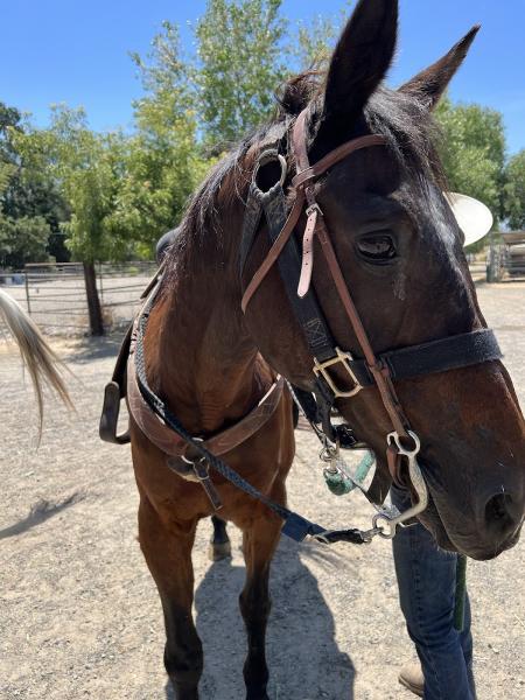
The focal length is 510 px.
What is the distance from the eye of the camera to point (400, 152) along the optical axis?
3.81ft

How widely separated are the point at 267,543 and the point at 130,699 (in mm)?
980

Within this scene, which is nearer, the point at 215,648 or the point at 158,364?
the point at 158,364

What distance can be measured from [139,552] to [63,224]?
9795 millimetres

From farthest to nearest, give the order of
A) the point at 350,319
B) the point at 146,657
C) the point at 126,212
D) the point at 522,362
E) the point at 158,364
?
the point at 126,212 > the point at 522,362 > the point at 146,657 > the point at 158,364 > the point at 350,319

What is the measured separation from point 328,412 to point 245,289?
1.28 feet

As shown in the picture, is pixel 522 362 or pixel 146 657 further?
pixel 522 362

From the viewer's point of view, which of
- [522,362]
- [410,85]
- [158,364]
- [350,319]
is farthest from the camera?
[522,362]

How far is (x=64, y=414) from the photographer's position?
21.9ft

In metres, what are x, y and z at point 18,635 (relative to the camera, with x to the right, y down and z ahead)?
(-1.33, 1.55, 2.74)

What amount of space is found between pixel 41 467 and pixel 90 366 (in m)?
4.73

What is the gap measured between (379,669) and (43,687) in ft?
5.30

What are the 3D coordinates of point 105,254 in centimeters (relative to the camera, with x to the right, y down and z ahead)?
(-351, -213, 1130)

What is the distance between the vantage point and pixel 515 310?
14.3 meters

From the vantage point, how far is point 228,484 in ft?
6.53

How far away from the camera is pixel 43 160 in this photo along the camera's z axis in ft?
39.2

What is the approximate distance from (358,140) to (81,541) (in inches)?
134

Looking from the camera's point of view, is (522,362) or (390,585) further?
(522,362)

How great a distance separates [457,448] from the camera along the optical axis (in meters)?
1.06

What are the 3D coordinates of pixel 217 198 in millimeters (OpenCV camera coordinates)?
(-137, -461, 1542)

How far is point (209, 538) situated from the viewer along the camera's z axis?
3678 mm

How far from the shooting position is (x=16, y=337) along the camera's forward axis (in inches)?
98.5

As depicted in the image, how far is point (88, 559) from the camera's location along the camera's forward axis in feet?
11.1
